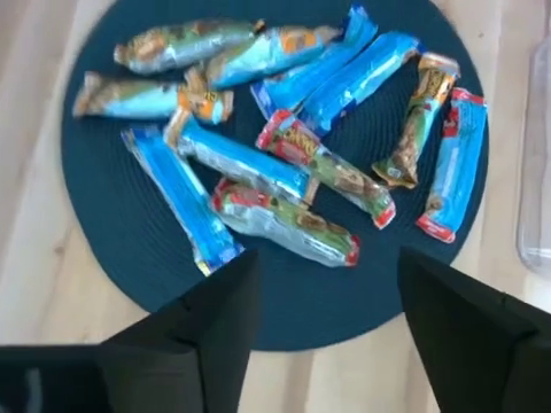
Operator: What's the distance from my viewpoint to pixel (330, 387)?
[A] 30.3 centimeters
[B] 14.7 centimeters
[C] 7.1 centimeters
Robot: A
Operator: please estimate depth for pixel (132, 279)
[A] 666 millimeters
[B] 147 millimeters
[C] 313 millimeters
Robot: C
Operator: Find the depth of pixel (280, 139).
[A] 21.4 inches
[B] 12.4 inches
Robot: B
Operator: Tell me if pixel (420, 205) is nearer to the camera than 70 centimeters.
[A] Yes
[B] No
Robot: A
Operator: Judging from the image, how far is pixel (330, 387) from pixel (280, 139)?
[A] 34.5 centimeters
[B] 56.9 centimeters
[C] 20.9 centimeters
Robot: C
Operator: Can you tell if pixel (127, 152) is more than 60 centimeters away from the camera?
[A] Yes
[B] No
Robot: B
